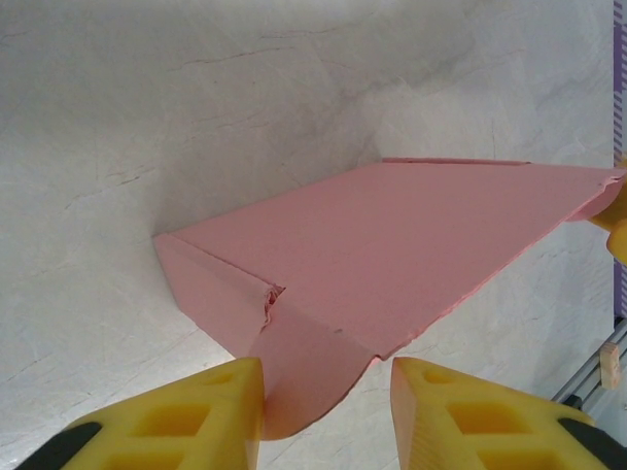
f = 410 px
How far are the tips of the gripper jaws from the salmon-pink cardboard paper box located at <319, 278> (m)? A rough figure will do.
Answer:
Estimated at 0.03 metres.
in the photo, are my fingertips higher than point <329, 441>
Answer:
Yes.
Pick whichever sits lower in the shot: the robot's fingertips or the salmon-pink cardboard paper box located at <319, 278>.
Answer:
The robot's fingertips are lower in the shot.
